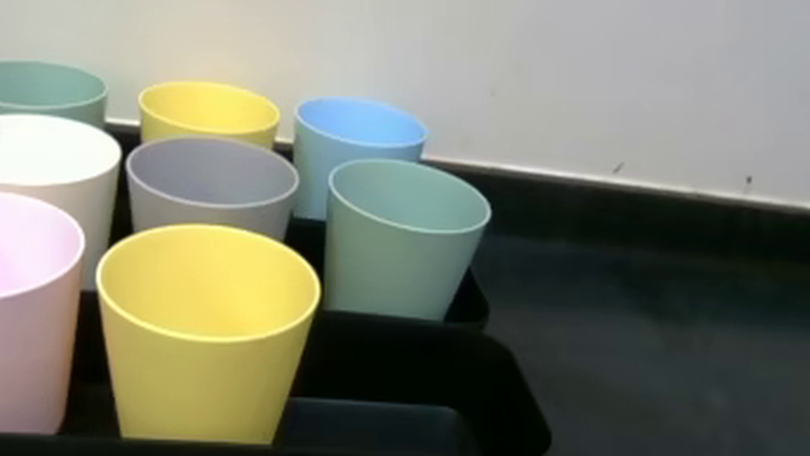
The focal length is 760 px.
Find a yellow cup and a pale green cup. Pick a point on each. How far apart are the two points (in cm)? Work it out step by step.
Yellow cup: at (207, 287), depth ≈ 29.2 cm
Pale green cup: at (400, 240), depth ≈ 32.0 cm
Difference in the image plane ≈ 7.9 cm
Depth difference = 32.0 − 29.2 = 2.8 cm
Distance = √(difference in the image plane² + depth difference²) = √(7.9² + 2.8²) = 8.4 cm
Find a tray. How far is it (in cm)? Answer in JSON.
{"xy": [379, 400], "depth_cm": 34.9}
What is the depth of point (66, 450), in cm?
25.5
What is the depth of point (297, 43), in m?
0.442
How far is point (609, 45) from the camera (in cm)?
46.4
